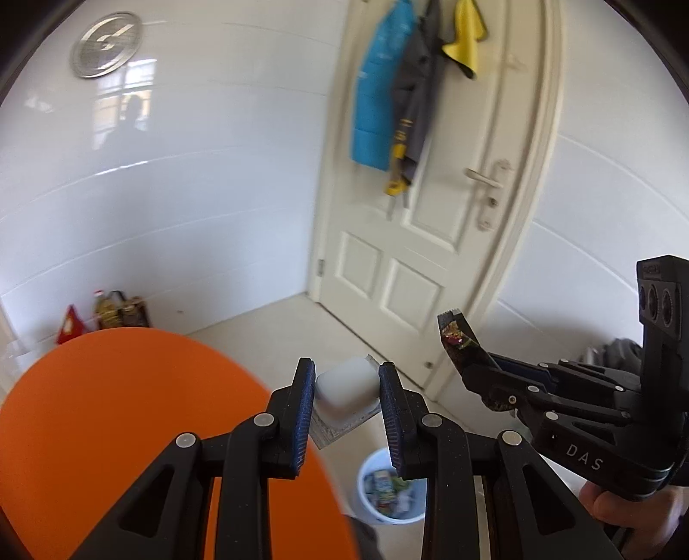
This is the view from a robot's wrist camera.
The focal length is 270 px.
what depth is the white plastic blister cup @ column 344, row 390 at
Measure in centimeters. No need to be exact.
10 centimeters.

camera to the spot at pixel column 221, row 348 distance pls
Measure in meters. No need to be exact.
1.05 meters.

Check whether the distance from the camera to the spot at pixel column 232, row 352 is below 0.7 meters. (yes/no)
No.

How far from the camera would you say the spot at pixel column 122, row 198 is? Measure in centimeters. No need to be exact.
56 centimeters.

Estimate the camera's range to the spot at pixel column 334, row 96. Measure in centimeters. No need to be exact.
77 centimeters.

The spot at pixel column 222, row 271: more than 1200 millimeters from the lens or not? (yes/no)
No.

